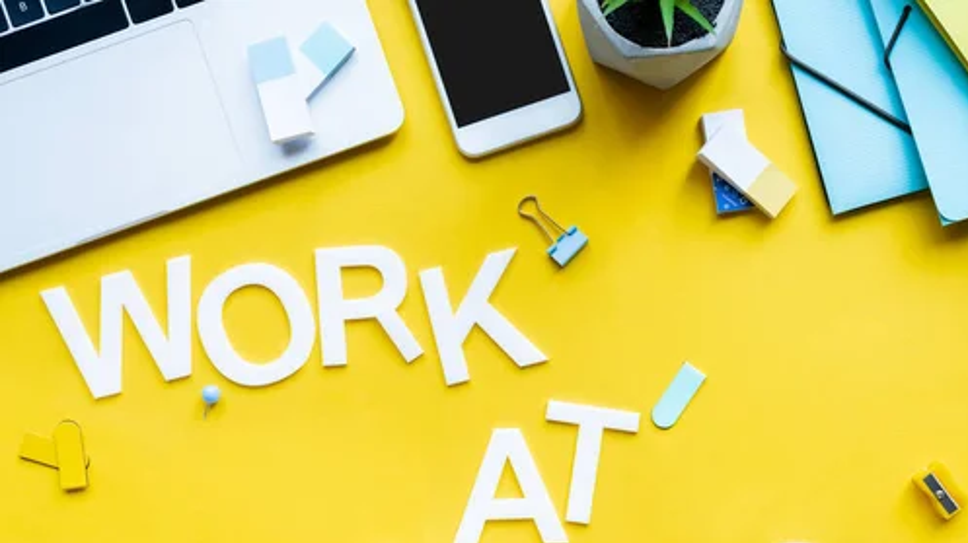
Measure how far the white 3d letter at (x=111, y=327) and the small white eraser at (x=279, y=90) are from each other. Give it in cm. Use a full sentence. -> The vector from the white 3d letter at (x=111, y=327) to the small white eraser at (x=279, y=90) has a length of 14.4 centimeters.
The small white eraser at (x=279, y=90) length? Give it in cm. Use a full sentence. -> Along its longest axis, the small white eraser at (x=279, y=90) measures 4.8 centimeters.
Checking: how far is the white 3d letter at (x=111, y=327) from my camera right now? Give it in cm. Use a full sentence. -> The white 3d letter at (x=111, y=327) lies at roughly 87.2 centimeters from the camera.
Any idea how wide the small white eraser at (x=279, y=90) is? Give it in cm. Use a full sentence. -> The true width of the small white eraser at (x=279, y=90) is 2.1 centimeters.
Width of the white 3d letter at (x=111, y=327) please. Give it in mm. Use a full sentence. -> Measured across, the white 3d letter at (x=111, y=327) comes to 63 millimeters.
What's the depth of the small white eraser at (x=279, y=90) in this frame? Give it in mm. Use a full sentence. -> The depth of the small white eraser at (x=279, y=90) is 843 millimeters.
